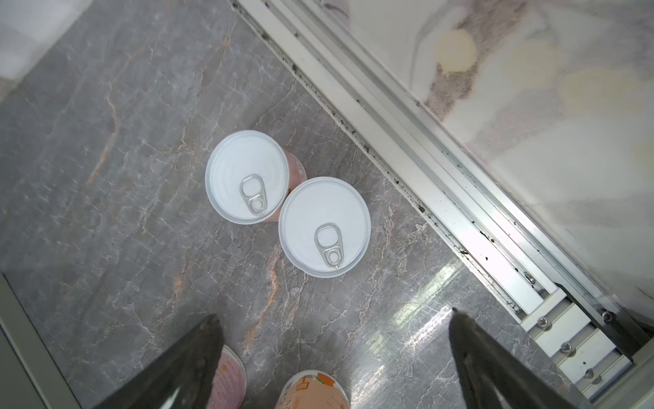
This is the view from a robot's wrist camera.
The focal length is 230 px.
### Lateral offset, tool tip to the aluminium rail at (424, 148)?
For the aluminium rail at (424, 148): 10.3 cm to the right.

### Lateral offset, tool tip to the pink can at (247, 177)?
For the pink can at (247, 177): 7.4 cm to the left.

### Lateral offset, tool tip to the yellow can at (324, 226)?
For the yellow can at (324, 226): 0.7 cm to the left.

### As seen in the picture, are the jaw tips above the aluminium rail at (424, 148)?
No.

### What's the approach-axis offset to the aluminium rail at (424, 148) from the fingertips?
Estimated 19.3 cm.

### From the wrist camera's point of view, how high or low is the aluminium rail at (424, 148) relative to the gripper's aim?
Go 1.5 cm up.

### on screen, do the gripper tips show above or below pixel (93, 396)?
The gripper tips appear above pixel (93, 396) in the image.

